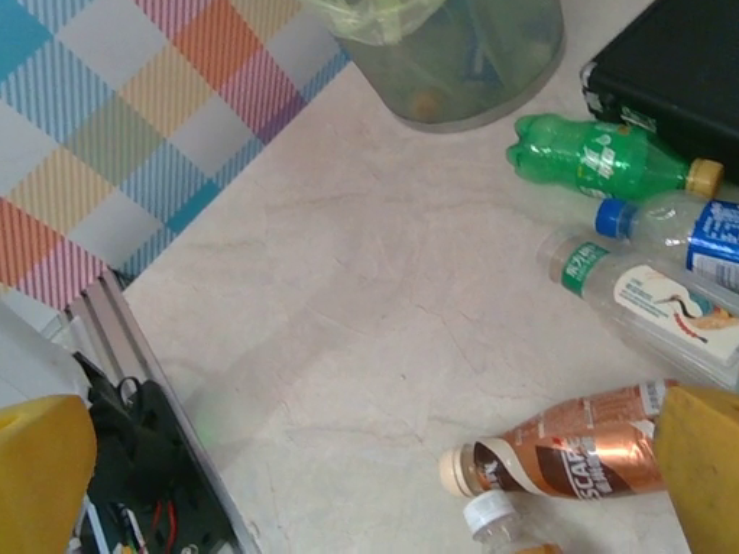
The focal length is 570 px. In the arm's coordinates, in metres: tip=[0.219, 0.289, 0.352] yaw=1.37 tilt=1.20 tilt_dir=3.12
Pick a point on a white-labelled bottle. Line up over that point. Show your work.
White-labelled bottle: pixel (660, 301)
Where the gripper would land: below the picture
Error right in the picture ≈ 0.074 m
Error up in the picture ≈ 0.151 m
Picture right, in the arm's axes = (cos(yaw), sin(yaw)) = (cos(1.37), sin(1.37)) = (0.199, 0.980)
Picture up, in the arm's axes = (-sin(yaw), cos(yaw)) = (-0.980, 0.199)
Move = error right × picture right + error up × picture up = 0.074 × (0.199, 0.980) + 0.151 × (-0.980, 0.199) = (-0.133, 0.103) m
Goal = tip + move = (0.219, 0.289) + (-0.133, 0.103) = (0.086, 0.392) m
Length of the move = √((-0.133)² + 0.103²) = 0.168 m
Lined up already (within 0.02 m)? 0.168 ≥ 0.02, so no
